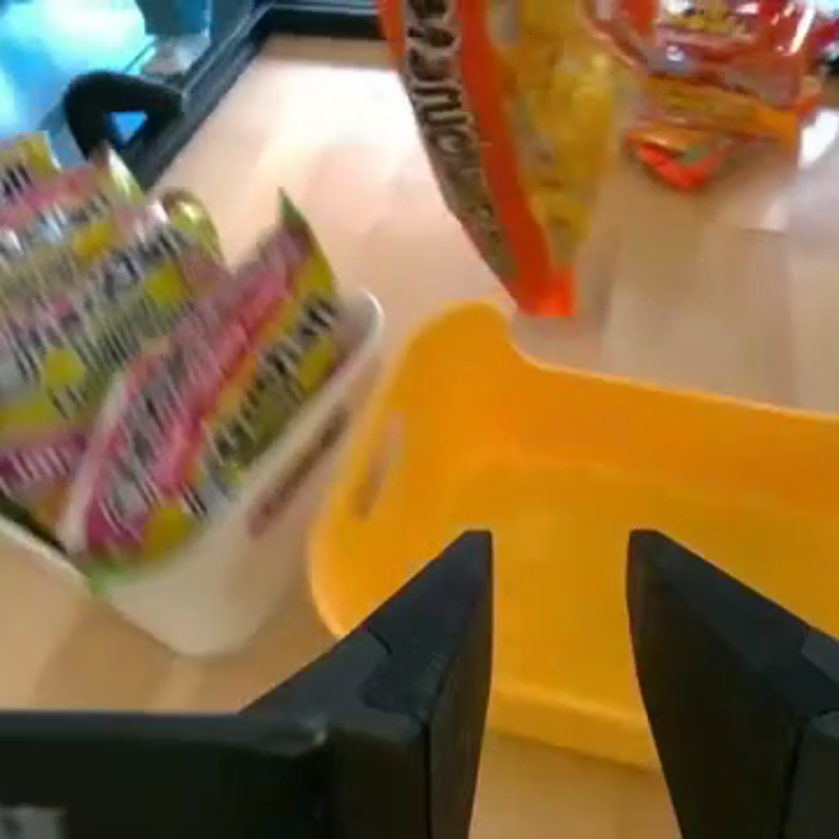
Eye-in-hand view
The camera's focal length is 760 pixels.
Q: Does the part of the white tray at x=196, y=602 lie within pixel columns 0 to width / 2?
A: Yes
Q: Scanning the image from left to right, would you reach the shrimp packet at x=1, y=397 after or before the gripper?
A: Before
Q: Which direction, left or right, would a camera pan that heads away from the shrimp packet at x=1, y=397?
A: Right
